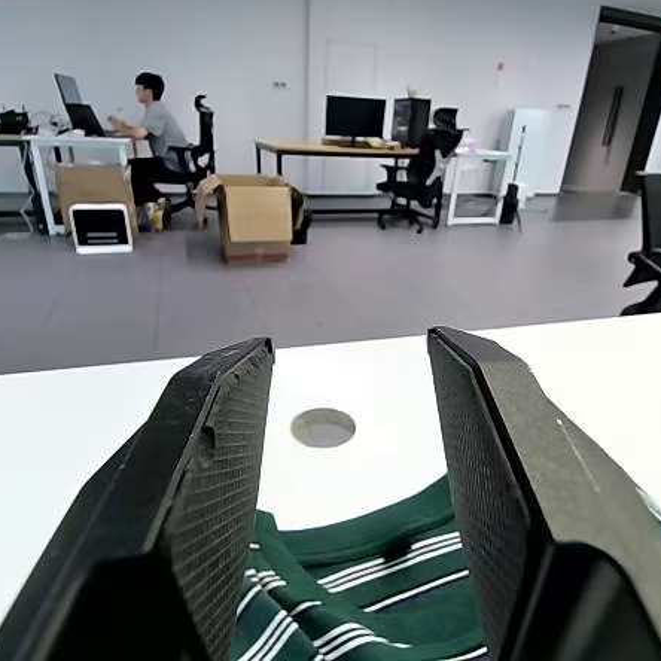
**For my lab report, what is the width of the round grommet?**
~54 mm

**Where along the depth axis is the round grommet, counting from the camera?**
~382 mm

